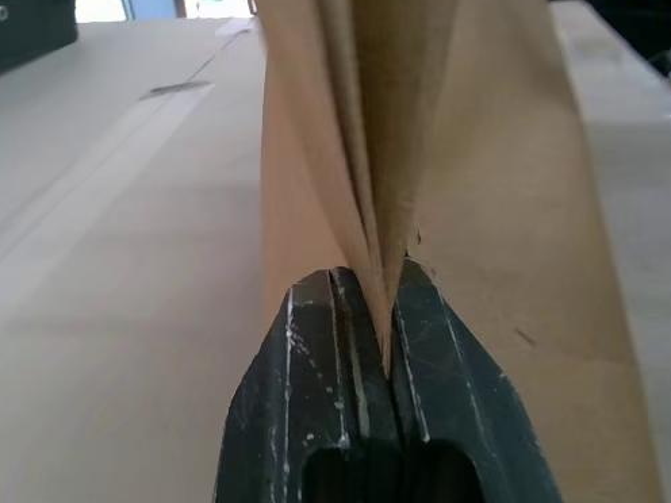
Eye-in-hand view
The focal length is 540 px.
1. Could you check which is nearer to the camera, the point at 37,172 or the point at 69,223?
point at 69,223
2. Could you check which is nearer to the camera, the point at 69,222 or the point at 89,137?
point at 69,222
3. Could you check which is nearer to the camera, the point at 137,129 or the point at 69,217?
point at 69,217
4. Depth reading at the point at 372,344 in meters? Number only.
0.066
5. What is the Euclidean distance between the point at 137,129 and the point at 372,344 in meters? Number only.
0.340
